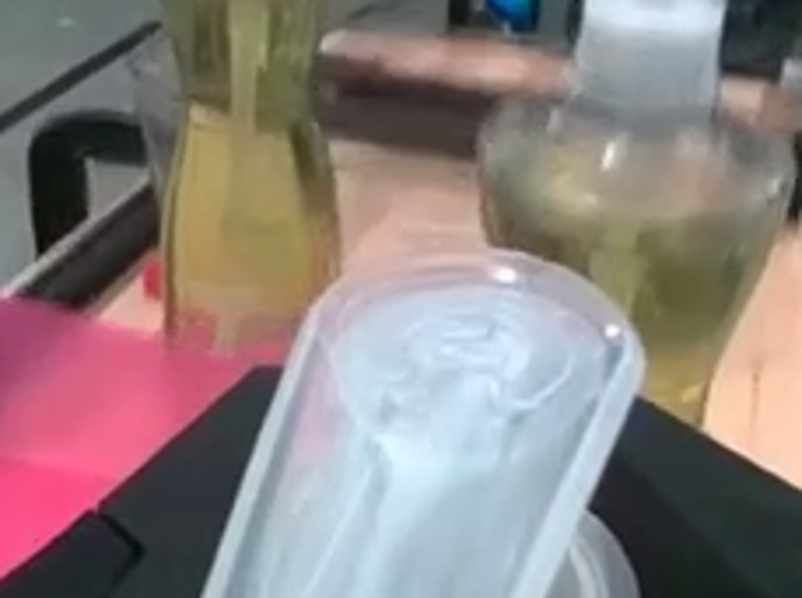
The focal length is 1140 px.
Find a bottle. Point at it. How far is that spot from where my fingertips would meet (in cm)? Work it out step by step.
Where the fingertips would meet: pixel (431, 429), depth ≈ 11.0 cm
Bottle: pixel (253, 232), depth ≈ 39.9 cm
Ahead = object depth - fingertip depth = 39.9 - 11.0 = 28.9 cm
Right of the fingertips ≈ -3.5 cm
Down from the fingertips ≈ -1.9 cm
Straight-line distance = √(ahead² + right² + down²) = √(28.9² + (-3.5)² + (-1.9)²) = 29.2 cm
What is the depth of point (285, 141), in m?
0.393
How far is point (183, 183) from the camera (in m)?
0.408
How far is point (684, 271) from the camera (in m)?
0.218
